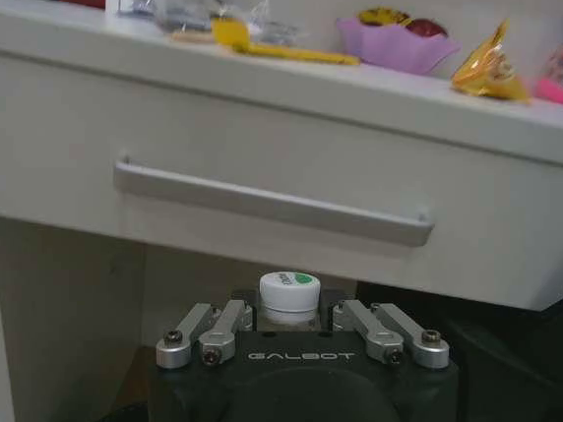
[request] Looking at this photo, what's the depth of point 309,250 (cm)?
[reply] 29.6 cm.
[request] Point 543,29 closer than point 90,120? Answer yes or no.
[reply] No.
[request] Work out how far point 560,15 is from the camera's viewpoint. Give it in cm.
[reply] 62.0 cm.
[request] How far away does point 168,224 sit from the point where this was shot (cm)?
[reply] 29.1 cm.
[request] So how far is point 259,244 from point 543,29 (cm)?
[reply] 63.7 cm.
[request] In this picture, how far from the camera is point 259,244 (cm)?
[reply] 29.7 cm.
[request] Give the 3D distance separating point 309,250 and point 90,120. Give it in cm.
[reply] 18.2 cm.
